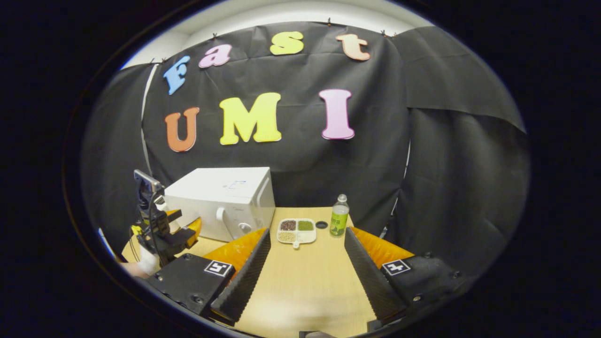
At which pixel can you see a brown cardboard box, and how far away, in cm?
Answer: I'd need a view that shows the brown cardboard box, and this one doesn't.
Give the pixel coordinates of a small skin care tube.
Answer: This photo doesn't show any small skin care tube.
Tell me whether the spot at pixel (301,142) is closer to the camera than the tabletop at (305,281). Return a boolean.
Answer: false
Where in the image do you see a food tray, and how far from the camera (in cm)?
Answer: (296,231), 59cm
